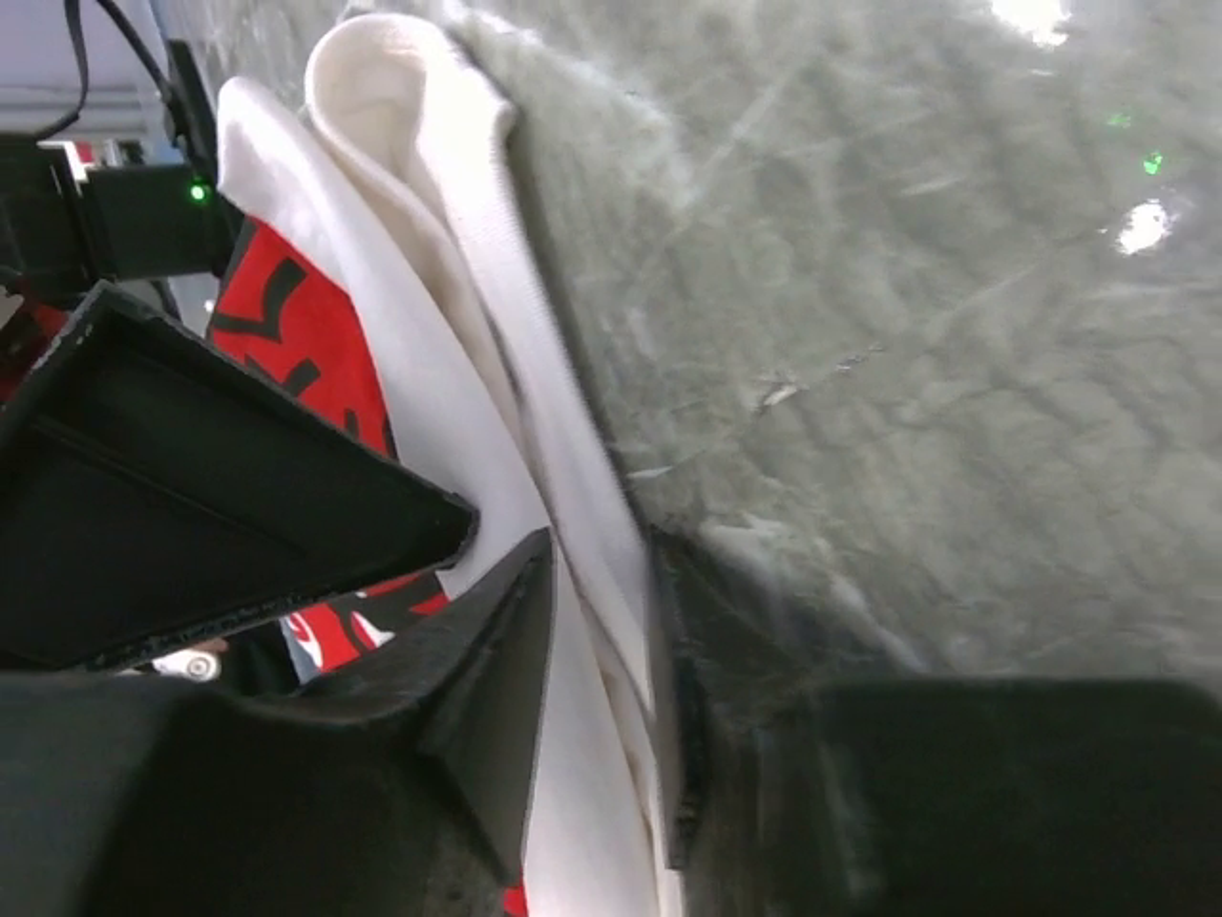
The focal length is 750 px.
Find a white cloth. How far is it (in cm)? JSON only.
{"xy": [392, 191], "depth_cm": 17.3}
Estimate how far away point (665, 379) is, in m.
0.136
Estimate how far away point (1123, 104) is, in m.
0.068
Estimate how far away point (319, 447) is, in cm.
14.7
